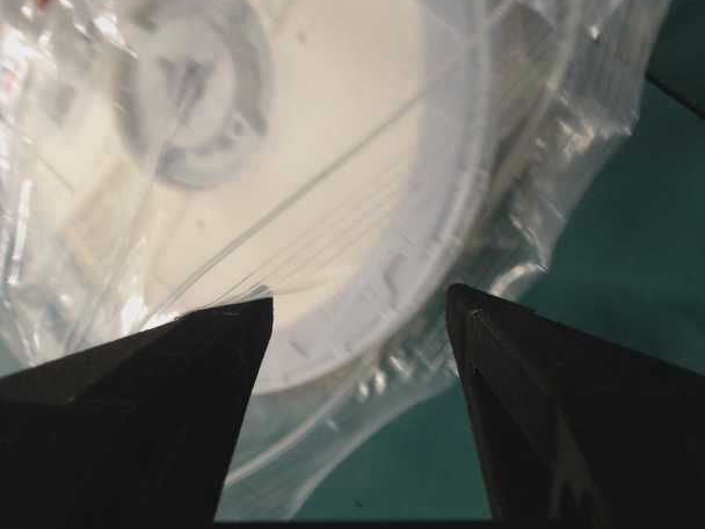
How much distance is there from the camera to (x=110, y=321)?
24.3 centimetres

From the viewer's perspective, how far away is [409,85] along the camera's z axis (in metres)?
0.18

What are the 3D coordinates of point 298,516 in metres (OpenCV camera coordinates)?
(-0.016, 0.074, 0.220)

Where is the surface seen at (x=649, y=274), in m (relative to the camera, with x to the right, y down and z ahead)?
(0.065, 0.002, 0.166)

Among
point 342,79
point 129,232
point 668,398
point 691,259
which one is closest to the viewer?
point 668,398

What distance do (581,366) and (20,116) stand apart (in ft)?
0.71

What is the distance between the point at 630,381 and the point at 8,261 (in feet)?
0.77

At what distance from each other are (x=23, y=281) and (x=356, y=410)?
0.13 meters

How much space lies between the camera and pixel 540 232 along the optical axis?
0.17 metres

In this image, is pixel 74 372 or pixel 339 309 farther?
pixel 339 309

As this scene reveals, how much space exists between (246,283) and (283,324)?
16mm

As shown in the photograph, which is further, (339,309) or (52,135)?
(52,135)

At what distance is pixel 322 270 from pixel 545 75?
0.248 ft

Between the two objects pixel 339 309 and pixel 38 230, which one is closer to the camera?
pixel 339 309

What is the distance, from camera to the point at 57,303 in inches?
10.02

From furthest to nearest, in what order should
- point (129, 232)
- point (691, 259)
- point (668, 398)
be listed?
point (129, 232)
point (691, 259)
point (668, 398)

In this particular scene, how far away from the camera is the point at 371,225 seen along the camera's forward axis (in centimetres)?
19.5

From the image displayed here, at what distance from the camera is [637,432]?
7.7cm

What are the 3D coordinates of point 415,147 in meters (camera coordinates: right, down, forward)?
(0.016, -0.029, 0.186)

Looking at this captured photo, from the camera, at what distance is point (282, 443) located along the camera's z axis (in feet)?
0.72

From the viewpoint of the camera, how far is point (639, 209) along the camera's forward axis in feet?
0.54

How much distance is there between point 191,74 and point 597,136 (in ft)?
0.37

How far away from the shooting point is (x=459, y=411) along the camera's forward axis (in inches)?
7.57
